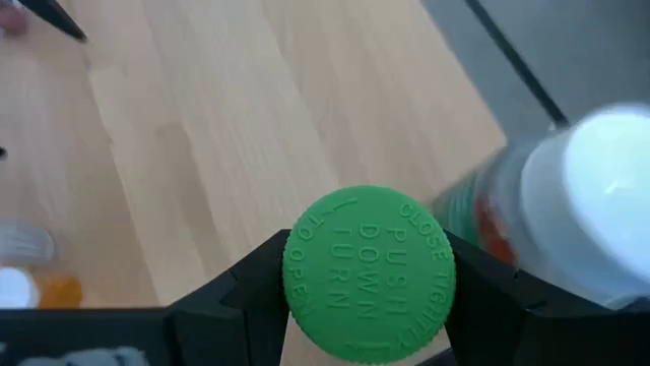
Let me check the distance from the green-capped bottle at (370,273) to the spot at (327,36).

About 19.7 cm

Based on this photo, what's the distance between the spot at (444,146) and the white-capped bottle at (579,203)?

About 11.3 cm

Given the green-capped bottle at (370,273) and the white-capped bottle at (579,203), return the one farther from the camera.

The white-capped bottle

How far is the spot at (70,142) located from the spot at (361,249)?

About 38.2 cm

Work out how much farther the spot at (70,142) lies from the camera than the spot at (361,249) does.

About 26.0 cm

